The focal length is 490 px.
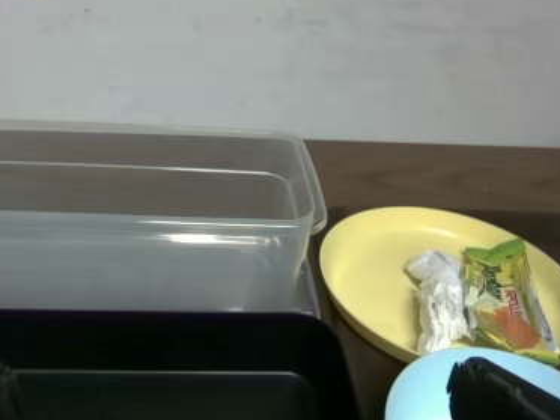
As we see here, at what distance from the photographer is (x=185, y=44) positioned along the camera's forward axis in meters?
0.54

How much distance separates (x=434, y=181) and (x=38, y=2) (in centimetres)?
47.0

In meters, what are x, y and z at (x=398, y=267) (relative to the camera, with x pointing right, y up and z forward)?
(0.092, -0.045, 0.399)

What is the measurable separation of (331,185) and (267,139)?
0.17 metres

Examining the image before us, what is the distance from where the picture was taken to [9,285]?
0.28 meters

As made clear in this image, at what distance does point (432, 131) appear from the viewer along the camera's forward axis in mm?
635

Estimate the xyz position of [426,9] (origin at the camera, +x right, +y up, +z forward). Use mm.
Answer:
(160, 221, 557)

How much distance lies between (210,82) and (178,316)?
0.36 meters

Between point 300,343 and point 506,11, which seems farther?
point 506,11

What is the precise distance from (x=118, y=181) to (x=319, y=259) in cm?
17.1

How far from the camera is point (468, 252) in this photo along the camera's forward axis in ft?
1.35

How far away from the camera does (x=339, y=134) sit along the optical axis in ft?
2.04

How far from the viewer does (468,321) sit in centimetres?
33.6

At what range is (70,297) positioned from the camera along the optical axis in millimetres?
287

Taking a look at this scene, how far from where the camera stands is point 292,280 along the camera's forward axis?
29.2 cm

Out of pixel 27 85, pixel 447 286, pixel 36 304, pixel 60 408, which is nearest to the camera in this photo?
pixel 60 408

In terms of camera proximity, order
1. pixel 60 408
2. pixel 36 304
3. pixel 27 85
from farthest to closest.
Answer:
pixel 27 85 → pixel 36 304 → pixel 60 408

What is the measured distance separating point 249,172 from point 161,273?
0.13 metres

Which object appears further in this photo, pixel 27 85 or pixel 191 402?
pixel 27 85

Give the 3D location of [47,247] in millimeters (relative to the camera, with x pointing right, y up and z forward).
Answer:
(-130, -21, 261)

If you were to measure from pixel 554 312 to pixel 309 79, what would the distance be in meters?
0.35

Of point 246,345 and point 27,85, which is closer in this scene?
point 246,345

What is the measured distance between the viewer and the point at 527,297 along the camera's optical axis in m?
0.36
